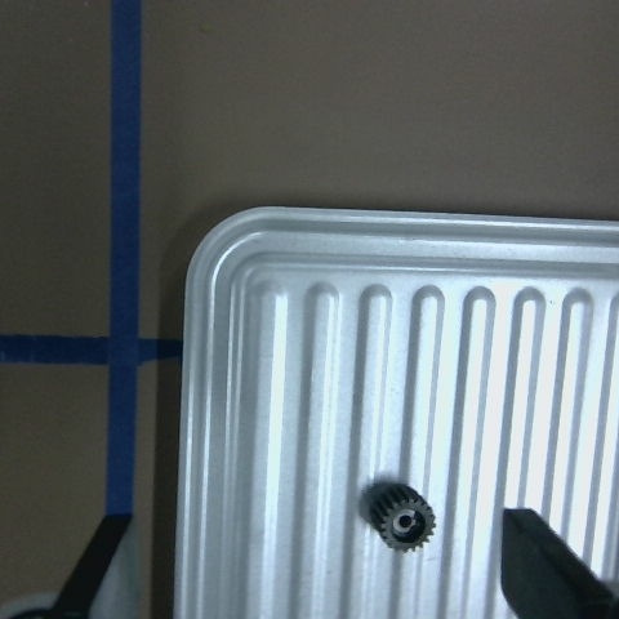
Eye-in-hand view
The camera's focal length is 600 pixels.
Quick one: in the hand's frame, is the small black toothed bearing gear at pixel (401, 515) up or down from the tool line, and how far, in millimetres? 23 mm down
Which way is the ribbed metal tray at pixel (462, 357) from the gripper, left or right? right
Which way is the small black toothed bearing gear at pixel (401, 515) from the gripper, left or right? right
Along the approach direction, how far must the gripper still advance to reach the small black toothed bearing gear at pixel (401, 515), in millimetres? approximately 59 mm
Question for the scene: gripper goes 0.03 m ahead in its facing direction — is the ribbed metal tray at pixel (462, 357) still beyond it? yes
